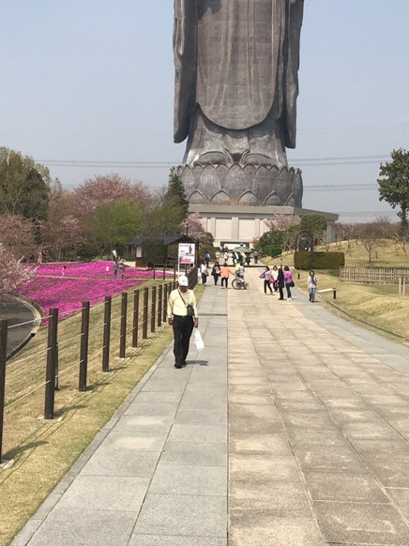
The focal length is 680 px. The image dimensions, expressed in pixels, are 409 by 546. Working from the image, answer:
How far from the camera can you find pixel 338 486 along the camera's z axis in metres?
6.01

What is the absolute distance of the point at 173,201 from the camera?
230 ft

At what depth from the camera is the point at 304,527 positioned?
16.6 ft

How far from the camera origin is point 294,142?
74890 millimetres

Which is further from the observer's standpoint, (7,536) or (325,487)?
(325,487)

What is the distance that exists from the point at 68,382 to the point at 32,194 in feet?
156

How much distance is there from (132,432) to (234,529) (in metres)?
2.81

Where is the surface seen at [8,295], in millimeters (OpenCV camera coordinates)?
(-10438, 1135, 36695)

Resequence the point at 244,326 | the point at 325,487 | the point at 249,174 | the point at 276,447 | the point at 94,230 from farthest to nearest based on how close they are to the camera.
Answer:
the point at 249,174 → the point at 94,230 → the point at 244,326 → the point at 276,447 → the point at 325,487

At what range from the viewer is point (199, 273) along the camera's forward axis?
43.9 m

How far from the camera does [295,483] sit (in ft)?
19.9

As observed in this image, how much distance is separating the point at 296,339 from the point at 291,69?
57.4 metres

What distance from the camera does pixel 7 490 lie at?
565cm

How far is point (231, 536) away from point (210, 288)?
33.0 meters

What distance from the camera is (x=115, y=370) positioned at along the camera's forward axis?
1187 cm

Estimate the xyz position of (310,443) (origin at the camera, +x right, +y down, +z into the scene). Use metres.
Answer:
(1.11, 1.76, 7.42)

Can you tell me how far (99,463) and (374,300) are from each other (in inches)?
857

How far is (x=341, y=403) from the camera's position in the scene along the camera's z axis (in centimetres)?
960

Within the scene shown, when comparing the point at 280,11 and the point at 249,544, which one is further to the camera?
the point at 280,11

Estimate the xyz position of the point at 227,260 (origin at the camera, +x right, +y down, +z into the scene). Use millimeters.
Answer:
(1937, -1136, 58253)

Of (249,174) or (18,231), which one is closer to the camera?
(18,231)

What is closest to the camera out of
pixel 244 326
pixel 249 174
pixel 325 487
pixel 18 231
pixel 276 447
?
pixel 325 487

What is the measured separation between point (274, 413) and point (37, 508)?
165 inches
